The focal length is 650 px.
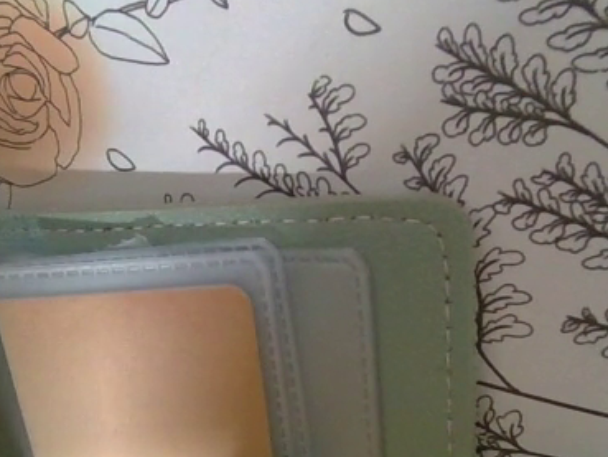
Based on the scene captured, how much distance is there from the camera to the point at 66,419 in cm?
8.6

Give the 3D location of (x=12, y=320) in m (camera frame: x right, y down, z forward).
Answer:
(-0.039, 0.012, 0.082)

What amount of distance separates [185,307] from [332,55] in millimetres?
35

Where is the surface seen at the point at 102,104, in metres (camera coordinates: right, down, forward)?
(-0.027, -0.017, 0.087)

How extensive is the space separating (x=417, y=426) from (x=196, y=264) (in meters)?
0.04

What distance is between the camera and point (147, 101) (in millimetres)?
85

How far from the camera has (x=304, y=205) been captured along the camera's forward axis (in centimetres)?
8.0

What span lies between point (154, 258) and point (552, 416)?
0.05 meters

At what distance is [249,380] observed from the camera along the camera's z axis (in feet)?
0.27

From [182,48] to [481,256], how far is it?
4.4cm

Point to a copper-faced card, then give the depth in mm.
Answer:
[142,378], 83 mm

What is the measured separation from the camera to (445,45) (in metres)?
0.07

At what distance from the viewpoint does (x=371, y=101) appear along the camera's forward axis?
75 mm

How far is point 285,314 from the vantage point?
3.16 inches

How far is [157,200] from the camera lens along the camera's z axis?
8.9 cm
